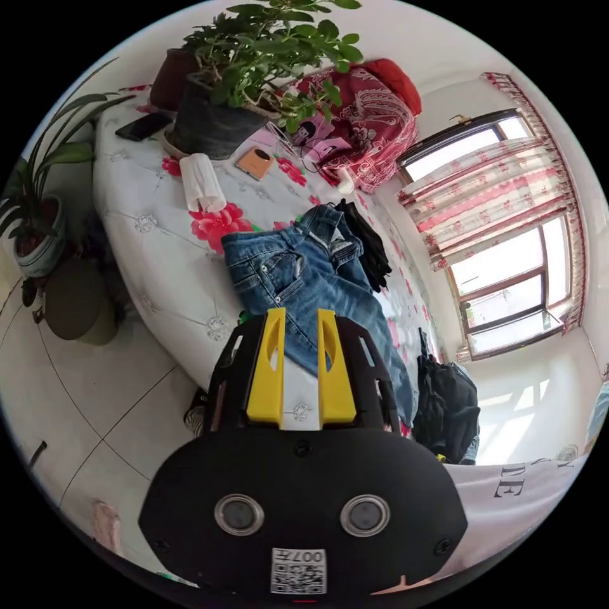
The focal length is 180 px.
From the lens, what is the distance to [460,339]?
2.15 metres

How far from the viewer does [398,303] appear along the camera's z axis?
1.06 meters

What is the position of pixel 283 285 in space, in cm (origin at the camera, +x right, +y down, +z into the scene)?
(-4.5, -4.4, 34.1)

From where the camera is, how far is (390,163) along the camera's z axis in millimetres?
1117

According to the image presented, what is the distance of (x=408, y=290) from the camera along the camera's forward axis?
1412 mm

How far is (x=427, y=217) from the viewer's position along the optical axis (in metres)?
1.58

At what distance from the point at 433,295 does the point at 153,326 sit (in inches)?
108.02

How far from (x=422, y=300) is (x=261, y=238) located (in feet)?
7.38

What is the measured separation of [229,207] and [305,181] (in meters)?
0.47

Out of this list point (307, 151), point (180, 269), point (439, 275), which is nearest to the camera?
point (180, 269)

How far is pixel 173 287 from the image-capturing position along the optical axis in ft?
0.74

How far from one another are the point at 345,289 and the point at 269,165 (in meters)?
0.50

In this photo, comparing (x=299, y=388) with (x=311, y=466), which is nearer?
(x=311, y=466)

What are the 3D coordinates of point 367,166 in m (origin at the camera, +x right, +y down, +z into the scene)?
(0.392, -0.913, 0.893)

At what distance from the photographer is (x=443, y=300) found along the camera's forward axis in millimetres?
2041

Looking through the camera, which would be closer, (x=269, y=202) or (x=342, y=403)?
(x=342, y=403)

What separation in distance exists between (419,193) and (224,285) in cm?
220.2

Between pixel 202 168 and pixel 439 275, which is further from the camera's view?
pixel 439 275

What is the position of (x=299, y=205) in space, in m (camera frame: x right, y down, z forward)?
(-0.026, -0.351, 0.548)

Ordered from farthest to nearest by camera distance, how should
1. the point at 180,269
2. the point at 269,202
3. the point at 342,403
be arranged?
the point at 269,202, the point at 180,269, the point at 342,403

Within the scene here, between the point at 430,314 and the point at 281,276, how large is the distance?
8.292 ft

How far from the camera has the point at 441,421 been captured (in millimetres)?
694

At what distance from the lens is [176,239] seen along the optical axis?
0.24m
